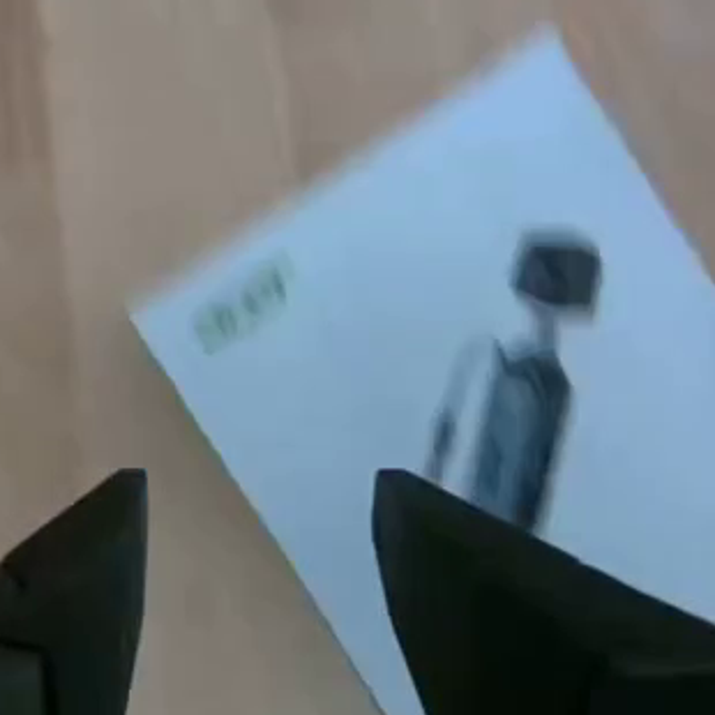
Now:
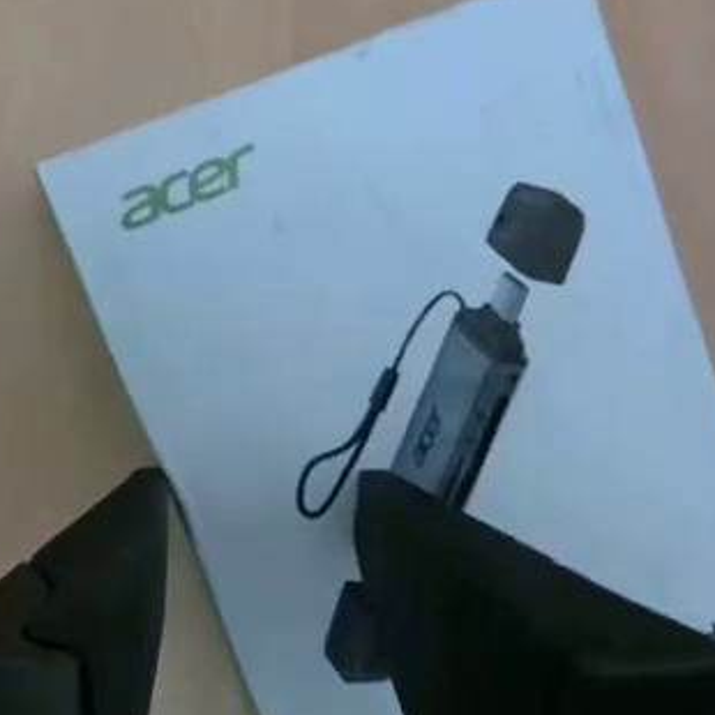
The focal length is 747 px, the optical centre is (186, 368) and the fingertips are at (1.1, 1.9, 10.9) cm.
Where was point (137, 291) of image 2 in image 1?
[225, 402]
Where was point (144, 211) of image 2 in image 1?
[217, 333]
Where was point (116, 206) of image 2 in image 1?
[195, 334]
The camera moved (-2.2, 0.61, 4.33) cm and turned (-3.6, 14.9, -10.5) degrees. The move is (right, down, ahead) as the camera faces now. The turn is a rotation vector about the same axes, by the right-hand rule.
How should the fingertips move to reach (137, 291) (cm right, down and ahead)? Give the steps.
Same point in image 1: (225, 402)
Lens distortion: small
Without the rotation = (225, 402) rotated by (3.6, -14.9, 10.5) degrees = (27, 344)
Disparity in x = 27 - 137 = -110 px
Pixels from centre = 27 - 186 = -159 px
Depth = (focal length × move right - pixels from centre × move ahead) / disparity = (747 × (-2.2) - (-159) × 4.33) / (-110) = (-1643.4 - (-688.47)) / (-110) = -954.93 / (-110) = 8.7 cm
Right of the camera = (x - centre x) × depth / focal length = (137 - 186) × 8.7 / 747 = -0.6 cm
Down from the camera = (y - centre y) × depth / focal length = (291 - 368) × 8.7 / 747 = -0.9 cm
From the fingertips = (right, down, depth) - fingertips = (-0.6, -0.9, 8.7) - (1.1, 1.9, 10.9) = (-1.7, -2.8, -2.2) cm
Would the fingertips close on that exact spot? no
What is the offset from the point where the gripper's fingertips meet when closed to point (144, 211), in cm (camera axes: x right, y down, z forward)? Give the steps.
Same point in image 1: (217, 333)
Lens distortion: small
Without the rotation = (217, 333) rotated by (3.6, -14.9, 10.5) degrees = (31, 273)
Disparity in x = 31 - 144 = -113 px
Pixels from centre = 31 - 186 = -155 px
Depth = (focal length × move right - pixels from centre × move ahead) / disparity = (747 × (-2.2) - (-155) × 4.33) / (-113) = (-1643.4 - (-671.15)) / (-113) = -972.25 / (-113) = 8.6 cm
Right of the camera = (x - centre x) × depth / focal length = (144 - 186) × 8.6 / 747 = -0.5 cm
Down from the camera = (y - centre y) × depth / focal length = (211 - 368) × 8.6 / 747 = -1.8 cm
From the fingertips = (right, down, depth) - fingertips = (-0.5, -1.8, 8.6) - (1.1, 1.9, 10.9) = (-1.6, -3.7, -2.3) cm
Would the fingertips close on that exact spot? no
